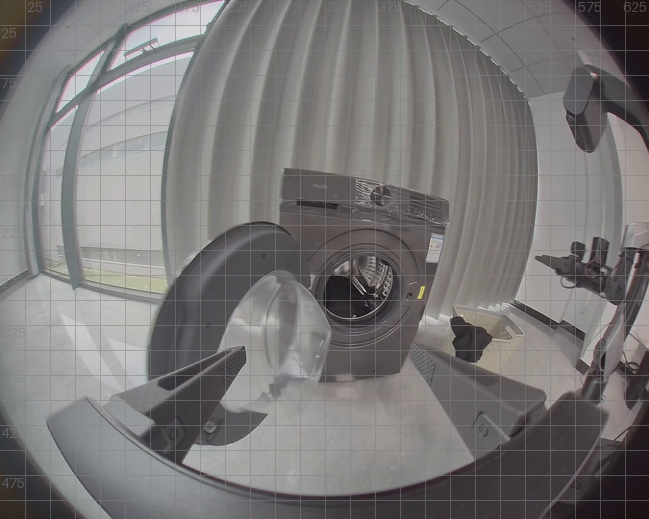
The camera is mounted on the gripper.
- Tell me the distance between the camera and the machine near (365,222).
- 20.2in
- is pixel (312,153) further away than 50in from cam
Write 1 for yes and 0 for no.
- 0
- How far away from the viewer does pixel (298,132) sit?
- 29.8in
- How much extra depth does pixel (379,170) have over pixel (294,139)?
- 6.0in
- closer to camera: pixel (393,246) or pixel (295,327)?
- pixel (295,327)
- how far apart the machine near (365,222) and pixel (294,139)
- 23.9in
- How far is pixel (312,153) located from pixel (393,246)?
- 25.4in
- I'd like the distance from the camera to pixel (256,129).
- 27.2in
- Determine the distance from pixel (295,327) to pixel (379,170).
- 36.6in
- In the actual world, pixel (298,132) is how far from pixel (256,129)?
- 8.0in
